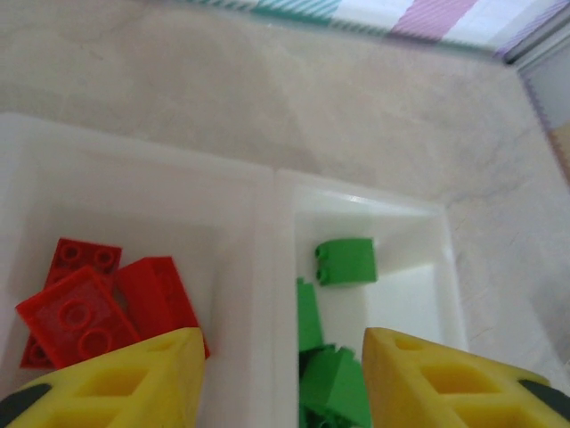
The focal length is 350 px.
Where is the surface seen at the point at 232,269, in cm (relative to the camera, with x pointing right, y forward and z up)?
(-2.7, 20.0, -3.1)

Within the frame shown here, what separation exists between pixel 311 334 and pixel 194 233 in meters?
0.098

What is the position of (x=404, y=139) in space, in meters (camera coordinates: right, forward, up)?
(0.126, 0.353, 0.077)

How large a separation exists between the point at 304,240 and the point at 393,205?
73 mm

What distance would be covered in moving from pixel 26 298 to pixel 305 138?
226 millimetres

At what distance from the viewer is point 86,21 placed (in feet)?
0.842

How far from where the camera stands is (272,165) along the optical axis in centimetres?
27.9

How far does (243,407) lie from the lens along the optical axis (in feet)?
0.499

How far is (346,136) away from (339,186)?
0.134 meters

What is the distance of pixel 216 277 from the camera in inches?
8.97

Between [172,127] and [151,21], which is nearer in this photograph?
[172,127]

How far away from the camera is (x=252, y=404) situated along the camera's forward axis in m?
0.144

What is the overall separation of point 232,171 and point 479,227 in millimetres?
289

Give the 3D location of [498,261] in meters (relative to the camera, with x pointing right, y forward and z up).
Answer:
(0.221, 0.351, -0.047)

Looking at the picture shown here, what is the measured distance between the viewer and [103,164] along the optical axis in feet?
0.550

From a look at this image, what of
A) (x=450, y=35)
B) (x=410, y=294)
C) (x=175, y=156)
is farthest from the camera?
(x=450, y=35)

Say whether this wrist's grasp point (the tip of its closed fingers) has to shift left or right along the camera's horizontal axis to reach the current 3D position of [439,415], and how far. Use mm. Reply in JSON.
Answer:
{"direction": "right", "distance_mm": 24}

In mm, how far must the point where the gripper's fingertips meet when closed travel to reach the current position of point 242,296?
84

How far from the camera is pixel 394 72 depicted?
0.383 metres

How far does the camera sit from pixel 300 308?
0.210 metres

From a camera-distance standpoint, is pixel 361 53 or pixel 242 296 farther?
pixel 361 53

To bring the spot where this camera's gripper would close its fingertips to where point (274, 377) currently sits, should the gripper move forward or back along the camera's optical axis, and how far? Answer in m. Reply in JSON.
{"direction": "forward", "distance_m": 0.055}

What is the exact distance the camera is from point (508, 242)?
14.46 inches

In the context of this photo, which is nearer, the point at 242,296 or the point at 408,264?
the point at 242,296

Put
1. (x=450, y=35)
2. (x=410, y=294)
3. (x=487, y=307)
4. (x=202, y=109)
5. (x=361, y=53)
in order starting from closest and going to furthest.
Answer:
(x=410, y=294), (x=202, y=109), (x=487, y=307), (x=361, y=53), (x=450, y=35)

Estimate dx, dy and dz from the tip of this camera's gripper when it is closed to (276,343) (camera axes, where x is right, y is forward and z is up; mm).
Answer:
(-2, 61, -22)

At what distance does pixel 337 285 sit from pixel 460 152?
23.8cm
